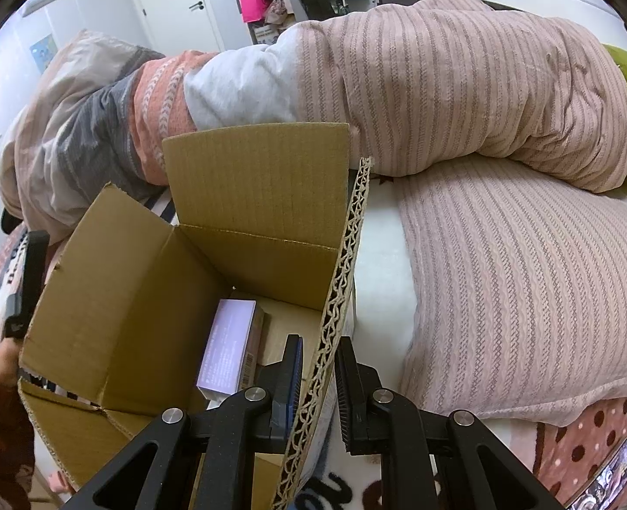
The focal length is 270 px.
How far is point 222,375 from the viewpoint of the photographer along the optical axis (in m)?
0.195

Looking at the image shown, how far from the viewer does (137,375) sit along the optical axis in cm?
15.7

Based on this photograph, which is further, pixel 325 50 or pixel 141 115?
pixel 141 115

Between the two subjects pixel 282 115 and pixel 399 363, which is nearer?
pixel 399 363

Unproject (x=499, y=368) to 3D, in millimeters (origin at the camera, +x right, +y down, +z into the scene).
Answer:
(113, 66, 122)

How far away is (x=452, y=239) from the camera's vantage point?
19.4 cm

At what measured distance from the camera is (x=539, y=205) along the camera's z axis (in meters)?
0.171

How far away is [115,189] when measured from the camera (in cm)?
15.8

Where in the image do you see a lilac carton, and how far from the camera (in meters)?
(228, 345), 0.210 meters

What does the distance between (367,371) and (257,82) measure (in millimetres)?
254

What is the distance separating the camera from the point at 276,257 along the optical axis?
0.588ft

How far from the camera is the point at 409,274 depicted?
24.9 centimetres

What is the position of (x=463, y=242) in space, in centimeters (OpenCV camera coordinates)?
(11.6, -1.1, 18.4)

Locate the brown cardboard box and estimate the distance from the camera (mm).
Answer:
(141,293), 166 mm

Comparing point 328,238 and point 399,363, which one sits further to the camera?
point 399,363

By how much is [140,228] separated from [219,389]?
141 mm

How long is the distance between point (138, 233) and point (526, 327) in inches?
10.70

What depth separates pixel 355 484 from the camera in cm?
15.2

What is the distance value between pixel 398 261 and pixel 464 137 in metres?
0.140
